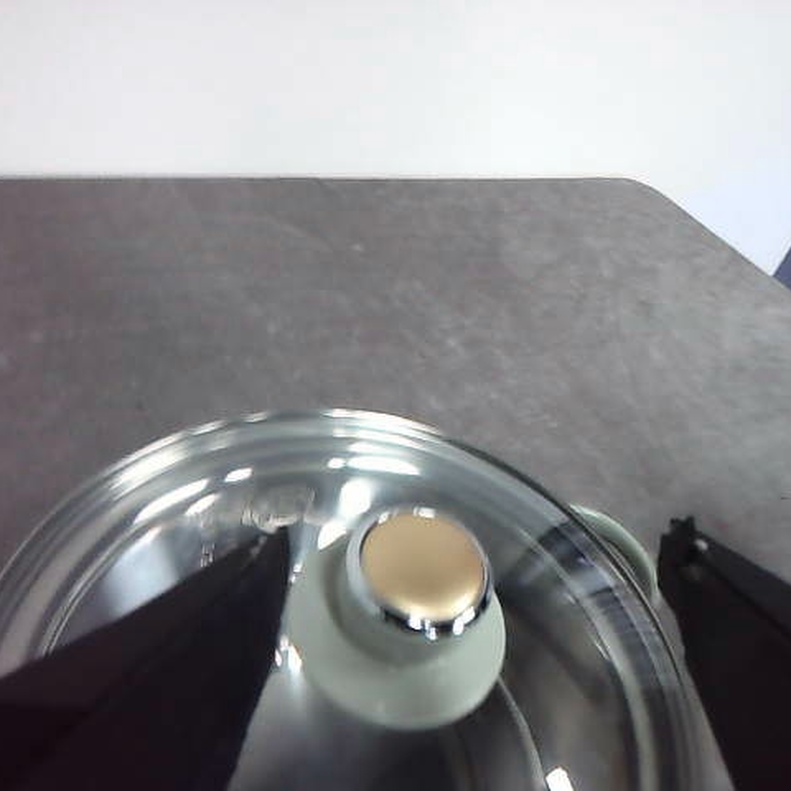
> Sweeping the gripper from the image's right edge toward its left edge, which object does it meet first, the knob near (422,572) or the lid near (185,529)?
The knob
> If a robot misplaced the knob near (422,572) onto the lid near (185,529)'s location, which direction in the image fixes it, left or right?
Right
